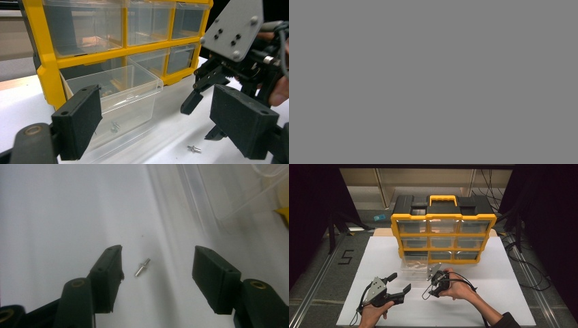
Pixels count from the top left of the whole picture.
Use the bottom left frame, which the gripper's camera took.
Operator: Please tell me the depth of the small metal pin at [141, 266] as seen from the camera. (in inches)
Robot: 5.9 inches.
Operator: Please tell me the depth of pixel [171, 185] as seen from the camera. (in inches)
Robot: 6.7 inches.
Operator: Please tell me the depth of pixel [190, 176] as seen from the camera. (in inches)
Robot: 6.9 inches.
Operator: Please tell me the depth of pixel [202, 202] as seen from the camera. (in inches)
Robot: 6.6 inches.
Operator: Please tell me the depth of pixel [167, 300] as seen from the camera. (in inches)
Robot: 5.7 inches.
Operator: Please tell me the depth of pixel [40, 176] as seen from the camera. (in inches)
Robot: 6.7 inches.
